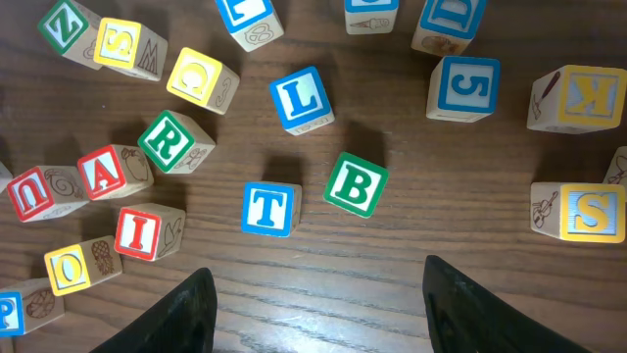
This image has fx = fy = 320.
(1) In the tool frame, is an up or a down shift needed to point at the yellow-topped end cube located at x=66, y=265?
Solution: down
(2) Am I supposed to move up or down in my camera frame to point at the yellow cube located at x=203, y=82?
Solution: up
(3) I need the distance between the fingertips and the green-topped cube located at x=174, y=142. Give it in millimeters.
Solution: 144mm
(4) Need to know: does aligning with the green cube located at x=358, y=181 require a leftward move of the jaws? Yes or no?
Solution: no
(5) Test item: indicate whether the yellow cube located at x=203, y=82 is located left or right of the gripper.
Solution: left
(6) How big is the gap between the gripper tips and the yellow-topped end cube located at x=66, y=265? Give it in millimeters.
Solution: 201mm
